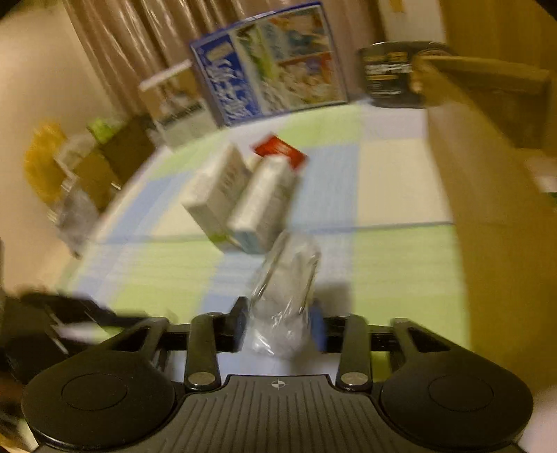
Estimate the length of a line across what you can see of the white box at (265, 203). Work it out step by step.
Actual size ≈ 5.2 cm
Endpoints: (244, 192), (285, 214)
Size in pixels = √((285 − 244)² + (214 − 192)²) = 47 px
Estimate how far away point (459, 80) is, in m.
0.21
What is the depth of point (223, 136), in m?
0.52
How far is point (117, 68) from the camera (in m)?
1.23
